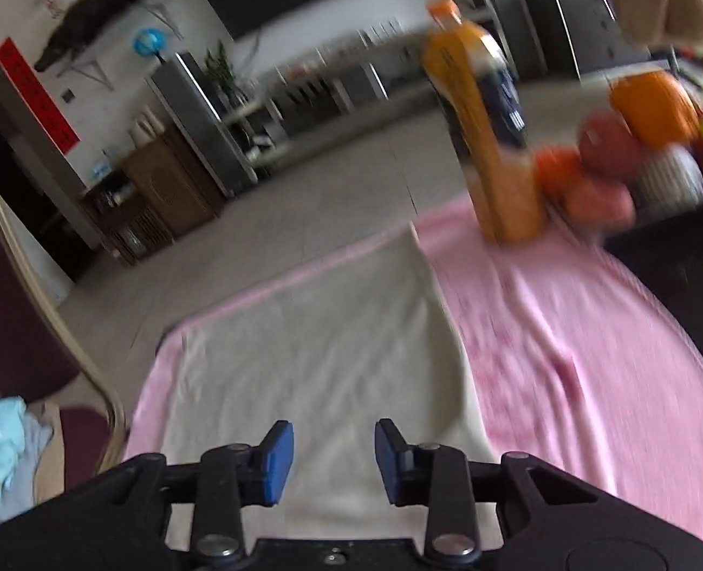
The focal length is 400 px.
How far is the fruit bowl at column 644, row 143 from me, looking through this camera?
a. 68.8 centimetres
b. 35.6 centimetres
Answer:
b
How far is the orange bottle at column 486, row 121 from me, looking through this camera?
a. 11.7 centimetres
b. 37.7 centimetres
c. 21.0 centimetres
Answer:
b
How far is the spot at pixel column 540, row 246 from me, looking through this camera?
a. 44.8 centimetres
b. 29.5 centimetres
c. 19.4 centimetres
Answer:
a
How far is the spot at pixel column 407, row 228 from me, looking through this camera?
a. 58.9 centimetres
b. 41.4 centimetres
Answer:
a
